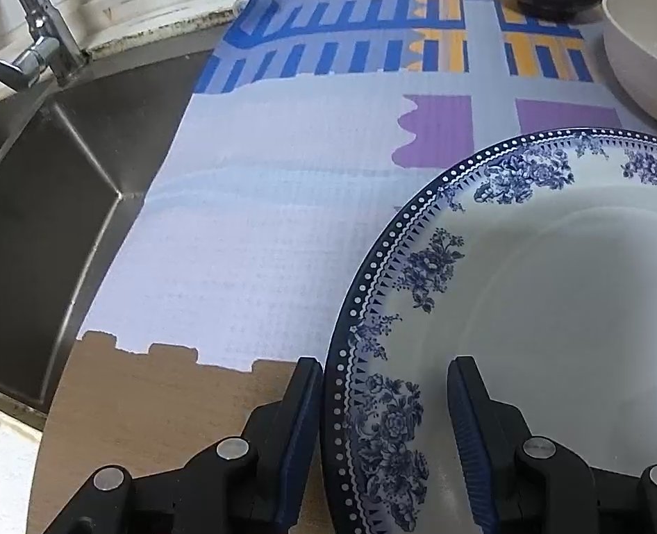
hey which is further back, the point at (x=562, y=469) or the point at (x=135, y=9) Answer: The point at (x=135, y=9) is more distant.
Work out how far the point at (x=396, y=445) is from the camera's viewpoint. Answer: The camera is 10.9 centimeters from the point at (x=396, y=445).
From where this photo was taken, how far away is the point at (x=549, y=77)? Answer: The depth is 21.4 centimeters.
